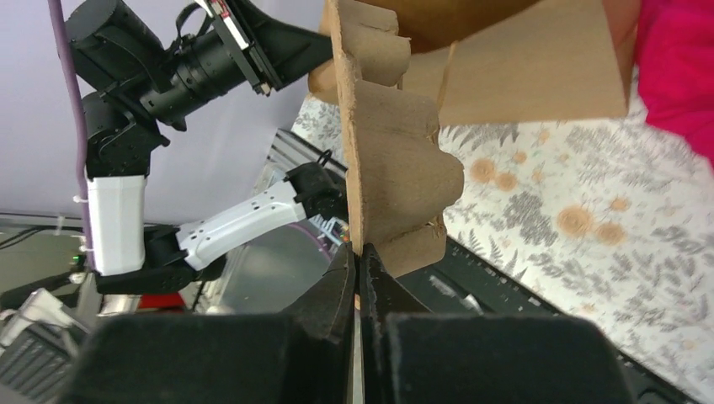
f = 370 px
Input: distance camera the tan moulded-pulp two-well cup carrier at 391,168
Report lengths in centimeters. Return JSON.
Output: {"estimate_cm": 12.7}
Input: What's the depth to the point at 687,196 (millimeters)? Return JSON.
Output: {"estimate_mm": 411}
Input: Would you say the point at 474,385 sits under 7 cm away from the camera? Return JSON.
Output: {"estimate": true}
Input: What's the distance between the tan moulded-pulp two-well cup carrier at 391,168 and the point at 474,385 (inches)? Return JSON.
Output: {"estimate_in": 4.0}
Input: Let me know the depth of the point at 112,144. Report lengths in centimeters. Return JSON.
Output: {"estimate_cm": 37.1}
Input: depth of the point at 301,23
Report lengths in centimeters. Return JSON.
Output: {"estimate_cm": 79.7}
